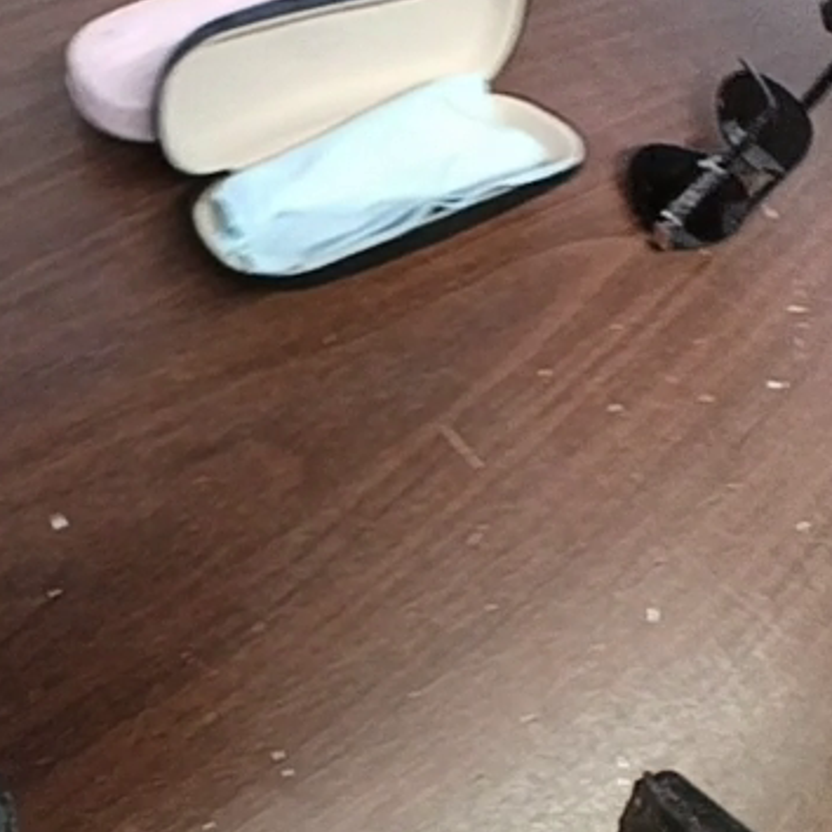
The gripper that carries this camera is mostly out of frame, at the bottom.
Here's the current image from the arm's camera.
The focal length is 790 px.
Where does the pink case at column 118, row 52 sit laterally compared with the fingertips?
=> 7.1 centimeters to the left
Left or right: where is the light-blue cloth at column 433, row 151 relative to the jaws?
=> right
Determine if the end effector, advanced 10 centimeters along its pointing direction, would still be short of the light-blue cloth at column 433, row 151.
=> yep
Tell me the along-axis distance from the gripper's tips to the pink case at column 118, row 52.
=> 22.1 centimeters
